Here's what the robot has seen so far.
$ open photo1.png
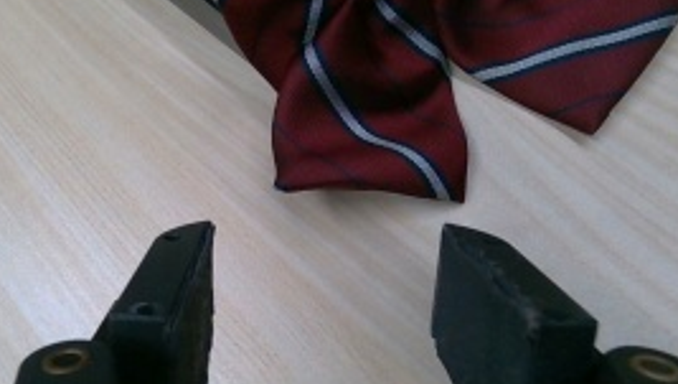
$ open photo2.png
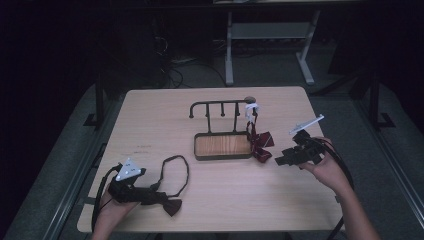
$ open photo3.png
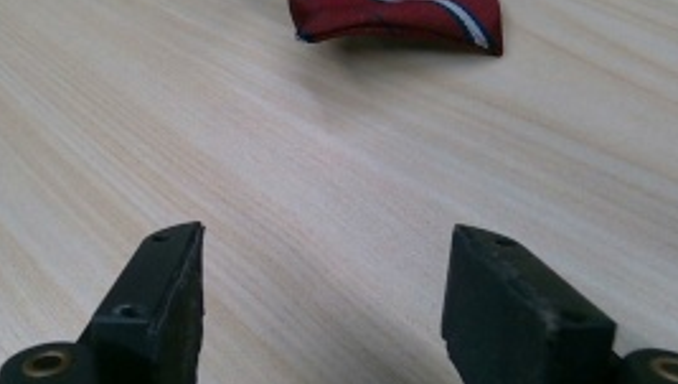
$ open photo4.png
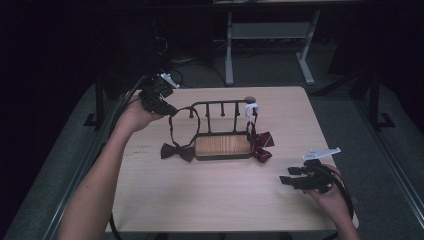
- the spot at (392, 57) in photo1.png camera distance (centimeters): 18.4
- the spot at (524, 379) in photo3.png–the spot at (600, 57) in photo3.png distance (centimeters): 12.0
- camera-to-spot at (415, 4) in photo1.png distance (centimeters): 18.4
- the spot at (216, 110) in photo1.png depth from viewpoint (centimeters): 20.2
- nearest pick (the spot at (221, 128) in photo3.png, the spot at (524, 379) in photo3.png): spot at (524, 379) in photo3.png
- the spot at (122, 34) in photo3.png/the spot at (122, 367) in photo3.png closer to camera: spot at (122, 367) in photo3.png
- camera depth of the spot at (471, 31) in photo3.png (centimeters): 16.2
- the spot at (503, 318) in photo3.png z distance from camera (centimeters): 8.0
